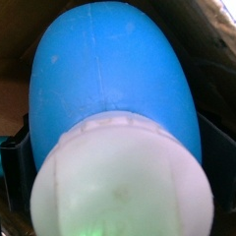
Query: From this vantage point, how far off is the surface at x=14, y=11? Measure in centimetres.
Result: I'd estimate 13 centimetres.
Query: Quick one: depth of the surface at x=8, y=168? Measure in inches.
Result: The surface at x=8, y=168 sits about 3 inches away.
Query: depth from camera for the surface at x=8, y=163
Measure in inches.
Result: I'd estimate 3 inches.
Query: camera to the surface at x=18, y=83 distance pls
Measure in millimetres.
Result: The depth is 161 millimetres.
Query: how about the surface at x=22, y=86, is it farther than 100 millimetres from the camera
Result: yes
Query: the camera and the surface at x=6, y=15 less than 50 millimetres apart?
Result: no
